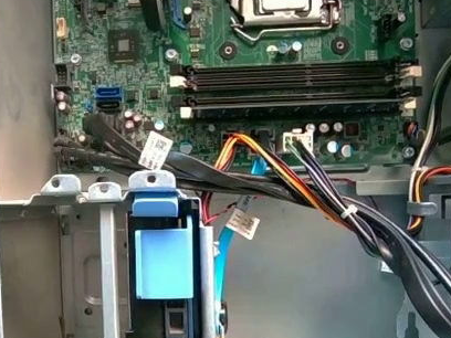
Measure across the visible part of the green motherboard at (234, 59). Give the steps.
True size ~ 24.2 cm
Edge pixels: (55, 59), (415, 59)
Size in pixels = 415 - 55 = 360 px
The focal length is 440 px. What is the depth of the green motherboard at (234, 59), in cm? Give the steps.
Depth = focal length * true size / size in pixels = 440 * 24.2 / 360 = 29.6 cm
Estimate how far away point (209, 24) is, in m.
0.30
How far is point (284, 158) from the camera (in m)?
0.30
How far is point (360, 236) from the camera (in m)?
0.24
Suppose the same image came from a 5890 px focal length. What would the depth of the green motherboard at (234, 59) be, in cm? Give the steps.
Depth = focal length * true size / size in pixels = 5890 * 24.2 / 360 = 395.9 cm
